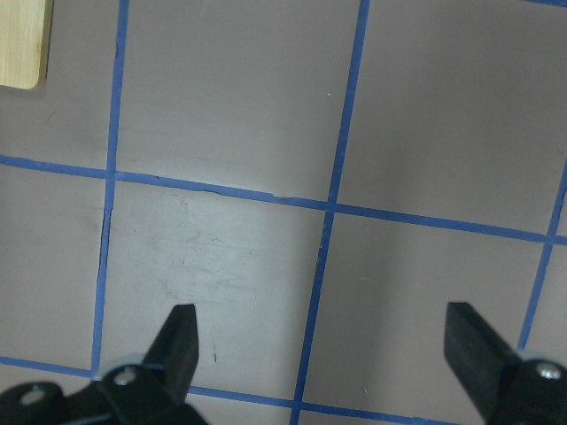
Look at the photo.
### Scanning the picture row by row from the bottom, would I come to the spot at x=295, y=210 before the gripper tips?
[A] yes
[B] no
B

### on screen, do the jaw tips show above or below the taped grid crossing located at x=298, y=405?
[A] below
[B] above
B

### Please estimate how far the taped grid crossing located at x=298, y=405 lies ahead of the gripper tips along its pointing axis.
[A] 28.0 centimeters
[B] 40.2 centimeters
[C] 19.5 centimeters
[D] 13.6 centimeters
A

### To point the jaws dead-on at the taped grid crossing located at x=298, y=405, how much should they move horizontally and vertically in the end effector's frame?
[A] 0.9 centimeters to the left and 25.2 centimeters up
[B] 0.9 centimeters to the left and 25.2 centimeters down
B

